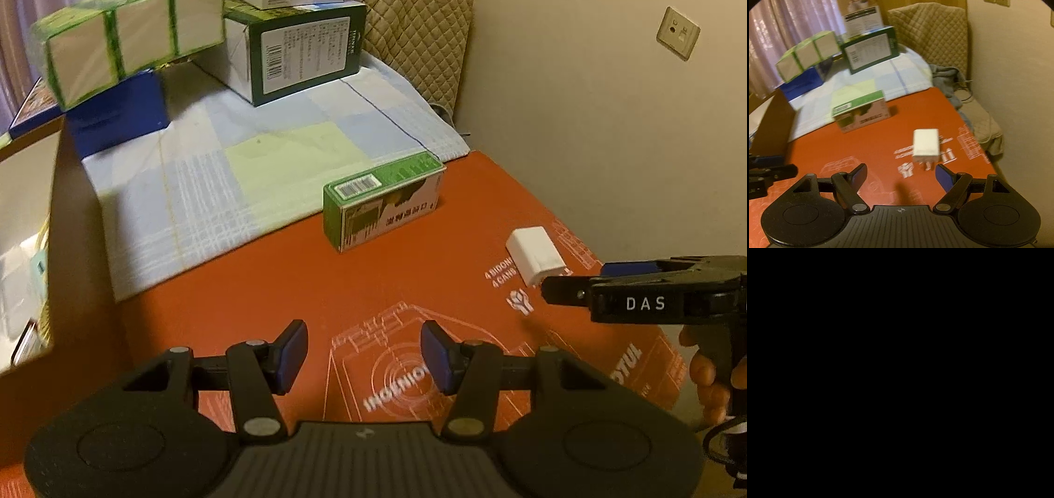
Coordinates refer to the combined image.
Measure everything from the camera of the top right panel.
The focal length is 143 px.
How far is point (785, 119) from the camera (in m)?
0.332
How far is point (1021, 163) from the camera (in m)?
0.573
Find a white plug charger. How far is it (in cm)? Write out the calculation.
Location: (926, 145)
Edges: (926, 129), (926, 162)
Size in pixels = 162 - 129 = 33 px
Actual size: about 5.7 cm
Distance = focal length * actual size / size in pixels = 143 * 5.7 / 33 = 24.7 cm
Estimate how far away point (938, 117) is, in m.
0.292
